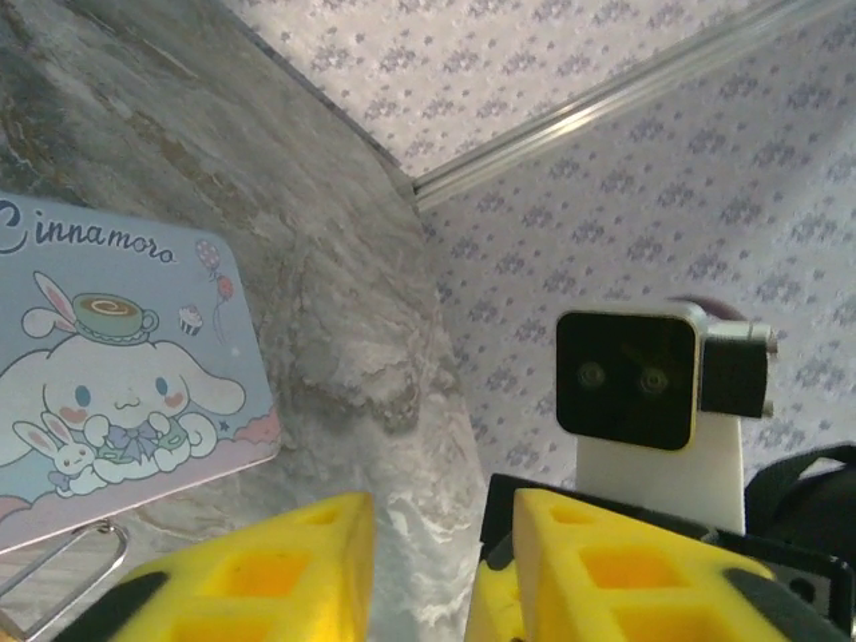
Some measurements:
Input: to avoid bumping into the white cartoon rabbit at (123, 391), should the gripper go left or right?
Output: Right.
Input: If the gripper has to get away from the metal hasp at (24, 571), which way should it move vertically in the image, down or up?
Output: Up.
Input: Horizontal centring check: should the metal hasp move left or right, with the camera held still?
Output: Right.
